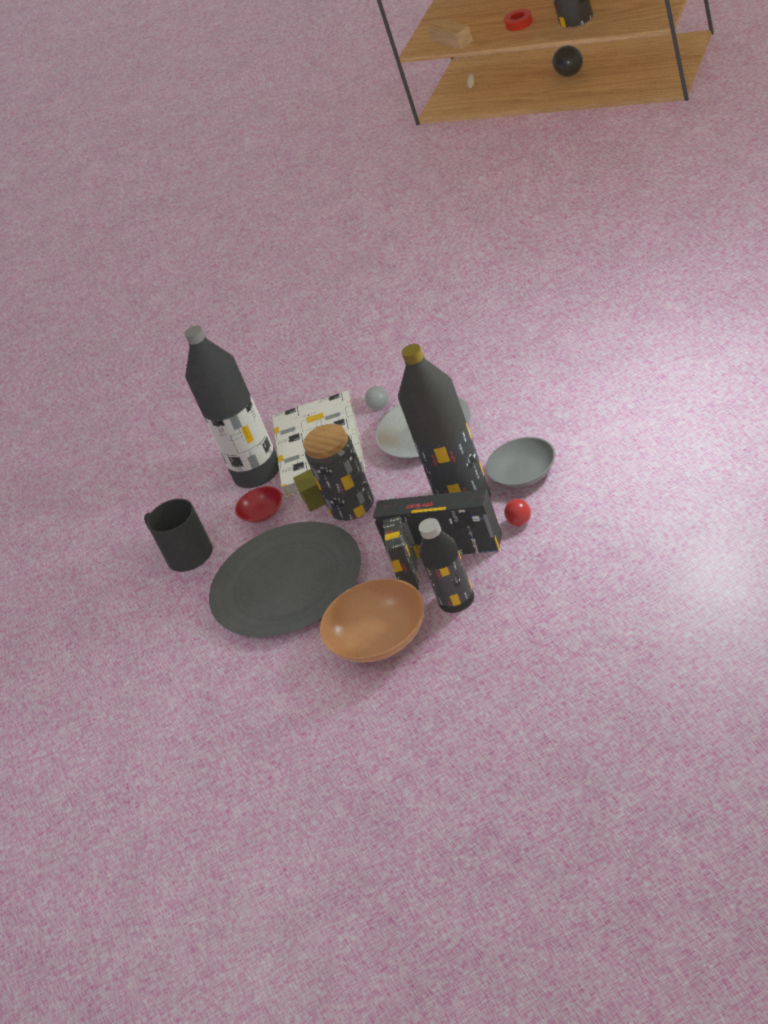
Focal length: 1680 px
From the viewpoint of this photo, the plate at pixel [284, 578] is 2.70 m away.
From the viewpoint of this photo, the ball at pixel [376, 398] is 2.94 m away.
From the viewpoint of this photo, the box at pixel [400, 551] is 2.54 m away.
From the viewpoint of this photo, the spot at [558, 226] is 3.24 m away.
From the viewpoint of this photo, the spot at [633, 213] is 3.19 m away.
From the viewpoint of this photo, the spot at [428, 799] is 2.28 m away.
For the spot at [437, 22] versus the spot at [13, 597], the deeper object is the spot at [437, 22].
